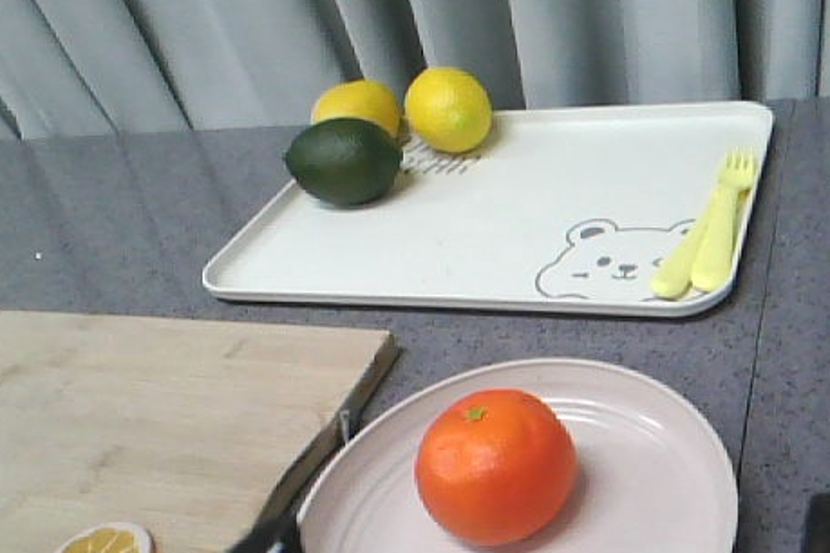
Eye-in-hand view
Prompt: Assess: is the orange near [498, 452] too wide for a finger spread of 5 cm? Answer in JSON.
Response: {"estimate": true}

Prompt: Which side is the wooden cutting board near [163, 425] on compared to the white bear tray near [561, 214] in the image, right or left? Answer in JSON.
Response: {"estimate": "left"}

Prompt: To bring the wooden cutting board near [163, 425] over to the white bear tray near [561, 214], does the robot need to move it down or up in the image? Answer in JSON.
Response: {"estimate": "up"}

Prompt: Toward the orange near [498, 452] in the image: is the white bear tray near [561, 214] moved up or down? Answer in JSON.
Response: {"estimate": "down"}

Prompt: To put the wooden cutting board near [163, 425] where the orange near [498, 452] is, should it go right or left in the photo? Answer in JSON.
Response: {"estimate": "right"}

